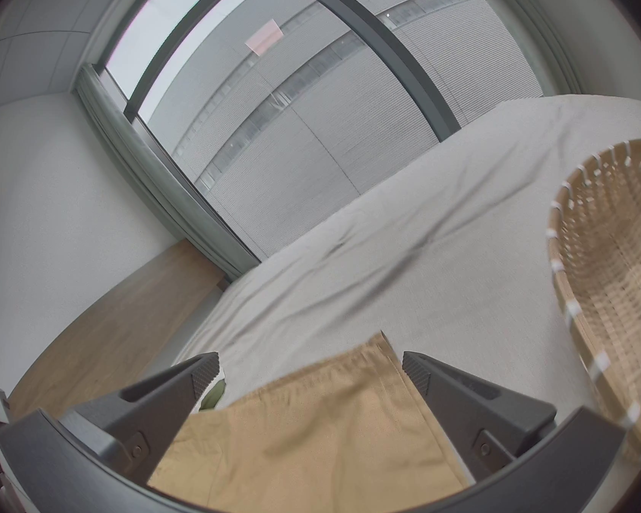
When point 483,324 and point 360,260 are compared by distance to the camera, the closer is point 483,324.
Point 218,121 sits 94.6 cm from the camera.
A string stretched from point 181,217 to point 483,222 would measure 142.2 cm.
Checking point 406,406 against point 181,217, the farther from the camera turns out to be point 181,217.
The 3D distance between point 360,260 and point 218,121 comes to 119.6 cm.
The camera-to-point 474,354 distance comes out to 13.6 cm.
